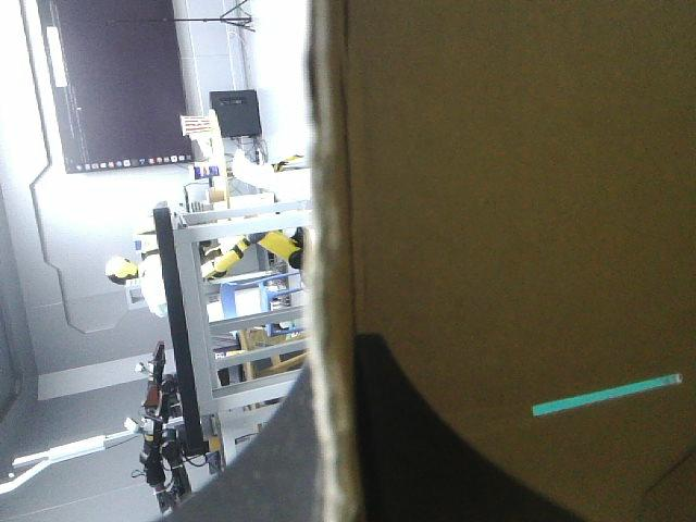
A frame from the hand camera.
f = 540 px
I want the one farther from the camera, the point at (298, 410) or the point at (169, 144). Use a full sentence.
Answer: From the camera's viewpoint, the farther of the point at (298, 410) and the point at (169, 144) is the point at (169, 144).
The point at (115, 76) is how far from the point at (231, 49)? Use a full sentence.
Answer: A string stretched from the point at (231, 49) to the point at (115, 76) would measure 1.02 m.
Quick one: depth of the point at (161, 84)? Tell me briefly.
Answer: The point at (161, 84) sits 4.75 m from the camera.
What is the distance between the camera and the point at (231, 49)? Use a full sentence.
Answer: The distance between the lens and the point at (231, 49) is 4.90 m.
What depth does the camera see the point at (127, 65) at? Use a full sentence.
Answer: The distance from the camera to the point at (127, 65) is 4.65 m.
